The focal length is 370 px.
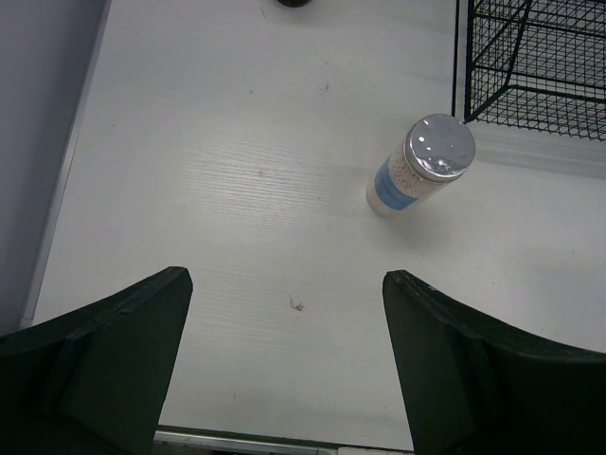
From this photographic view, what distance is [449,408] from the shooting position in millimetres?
88

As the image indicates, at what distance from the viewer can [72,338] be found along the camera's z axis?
0.074 metres

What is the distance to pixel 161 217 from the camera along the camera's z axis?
42.5 centimetres

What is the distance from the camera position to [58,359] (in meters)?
0.067

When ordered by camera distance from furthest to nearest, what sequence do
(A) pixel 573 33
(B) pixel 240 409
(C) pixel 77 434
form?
(A) pixel 573 33
(B) pixel 240 409
(C) pixel 77 434

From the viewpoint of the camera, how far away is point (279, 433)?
0.393 meters

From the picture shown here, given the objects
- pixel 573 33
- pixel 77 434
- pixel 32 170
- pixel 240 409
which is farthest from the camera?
pixel 573 33

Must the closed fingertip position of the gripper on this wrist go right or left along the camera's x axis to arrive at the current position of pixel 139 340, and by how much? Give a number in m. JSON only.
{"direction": "left", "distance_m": 0.039}

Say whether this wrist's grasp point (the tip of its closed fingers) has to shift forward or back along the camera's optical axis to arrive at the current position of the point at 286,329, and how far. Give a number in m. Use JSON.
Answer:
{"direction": "forward", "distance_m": 0.263}

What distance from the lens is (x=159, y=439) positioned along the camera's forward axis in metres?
0.383

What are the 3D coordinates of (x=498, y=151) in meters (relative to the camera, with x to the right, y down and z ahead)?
(0.253, -0.105, 0.467)

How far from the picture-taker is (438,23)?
49.5 centimetres

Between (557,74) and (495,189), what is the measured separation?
191 mm

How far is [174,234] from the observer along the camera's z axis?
422mm

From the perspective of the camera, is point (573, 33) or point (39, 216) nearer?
point (39, 216)

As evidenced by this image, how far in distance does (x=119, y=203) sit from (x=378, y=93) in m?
0.343

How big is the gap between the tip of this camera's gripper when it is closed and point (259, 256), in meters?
0.278

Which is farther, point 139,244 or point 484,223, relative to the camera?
point 484,223

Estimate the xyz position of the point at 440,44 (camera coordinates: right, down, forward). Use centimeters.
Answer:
(18.9, -25.3, 48.9)

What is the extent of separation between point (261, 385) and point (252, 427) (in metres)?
0.044

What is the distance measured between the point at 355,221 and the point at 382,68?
20.7 cm

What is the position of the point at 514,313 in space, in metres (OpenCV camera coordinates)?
(0.254, 0.094, 0.432)

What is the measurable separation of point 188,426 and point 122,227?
0.230 metres

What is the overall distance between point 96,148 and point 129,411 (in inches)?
16.47

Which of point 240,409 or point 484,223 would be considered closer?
point 240,409

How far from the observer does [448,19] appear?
19.57 inches

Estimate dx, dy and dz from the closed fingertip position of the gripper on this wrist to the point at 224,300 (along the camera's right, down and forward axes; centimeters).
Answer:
(-7.8, 5.7, 26.4)
